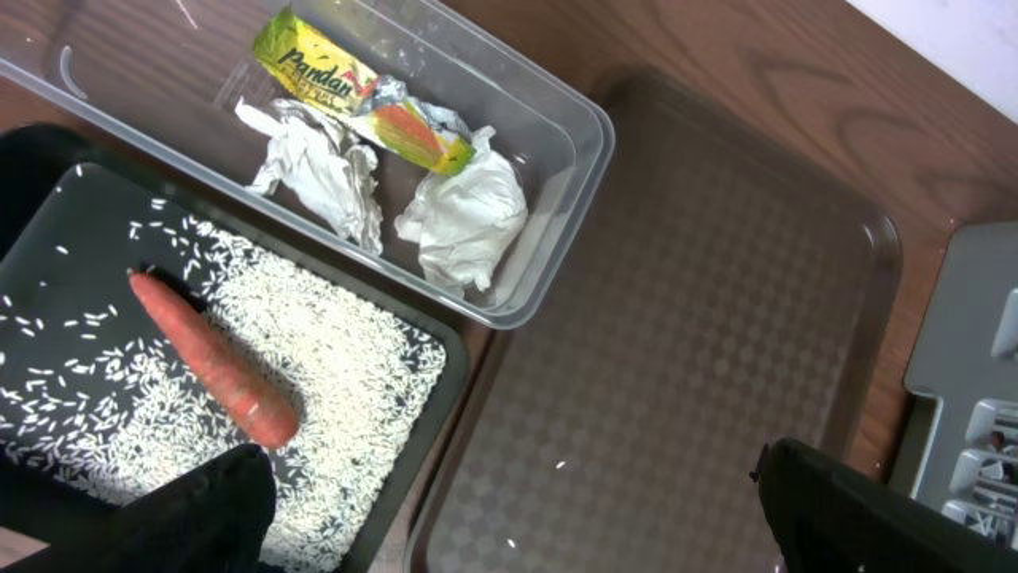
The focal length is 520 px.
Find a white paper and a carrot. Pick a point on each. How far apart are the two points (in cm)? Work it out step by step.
White paper: pixel (320, 159), depth ≈ 29.4 cm
Carrot: pixel (260, 408), depth ≈ 29.3 cm
Difference in the image plane ≈ 14.6 cm
Depth difference = 29.4 - 29.3 = 0.1 cm
Straight-line distance = √(difference in the image plane² + depth difference²) = √(14.6² + 0.1²) = 14.6 cm
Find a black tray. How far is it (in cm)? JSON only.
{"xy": [43, 508], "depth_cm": 27.6}
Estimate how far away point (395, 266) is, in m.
0.333
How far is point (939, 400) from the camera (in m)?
0.412
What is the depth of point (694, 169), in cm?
40.3
